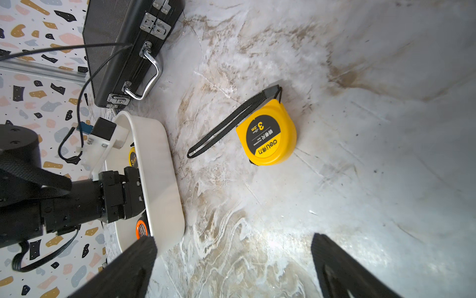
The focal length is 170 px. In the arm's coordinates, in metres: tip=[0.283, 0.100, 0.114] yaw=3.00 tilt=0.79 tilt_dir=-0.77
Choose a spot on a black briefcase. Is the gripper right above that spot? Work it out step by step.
Black briefcase: pixel (139, 22)
Going straight down, the gripper lands at: (297, 198)
Error right in the picture ~ -0.221 m
Error up in the picture ~ 0.224 m
Picture right, in the arm's axes = (cos(yaw), sin(yaw)) = (cos(3.00), sin(3.00)) = (-0.990, 0.141)
Picture up, in the arm's axes = (-sin(yaw), cos(yaw)) = (-0.141, -0.990)
Move = error right * picture right + error up * picture up = -0.221 * (-0.990, 0.141) + 0.224 * (-0.141, -0.990) = (0.187, -0.253) m
Target = tip + move = (0.283, 0.100) + (0.187, -0.253) = (0.470, -0.153) m
Length of the move = sqrt(0.187**2 + (-0.253)**2) = 0.315 m
Lined up (within 0.02 m)? 0.315 >= 0.02, so no
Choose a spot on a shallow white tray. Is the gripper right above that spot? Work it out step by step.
Shallow white tray: pixel (147, 134)
Going straight down, the gripper lands at: (297, 198)
Error right in the picture ~ -0.226 m
Error up in the picture ~ 0.064 m
Picture right, in the arm's axes = (cos(yaw), sin(yaw)) = (cos(3.00), sin(3.00)) = (-0.990, 0.141)
Picture up, in the arm's axes = (-sin(yaw), cos(yaw)) = (-0.141, -0.990)
Move = error right * picture right + error up * picture up = -0.226 * (-0.990, 0.141) + 0.064 * (-0.141, -0.990) = (0.215, -0.095) m
Target = tip + move = (0.283, 0.100) + (0.215, -0.095) = (0.498, 0.005) m
Length of the move = sqrt(0.215**2 + (-0.095)**2) = 0.235 m
Lined up (within 0.02 m)? 0.235 >= 0.02, so no
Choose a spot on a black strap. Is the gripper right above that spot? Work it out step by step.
Black strap: pixel (252, 103)
Going straight down, the gripper lands at: (297, 198)
Error right in the picture ~ -0.052 m
Error up in the picture ~ 0.096 m
Picture right, in the arm's axes = (cos(yaw), sin(yaw)) = (cos(3.00), sin(3.00)) = (-0.990, 0.141)
Picture up, in the arm's axes = (-sin(yaw), cos(yaw)) = (-0.141, -0.990)
Move = error right * picture right + error up * picture up = -0.052 * (-0.990, 0.141) + 0.096 * (-0.141, -0.990) = (0.038, -0.102) m
Target = tip + move = (0.283, 0.100) + (0.038, -0.102) = (0.321, -0.002) m
Length of the move = sqrt(0.038**2 + (-0.102)**2) = 0.109 m
Lined up (within 0.02 m)? 0.109 >= 0.02, so no
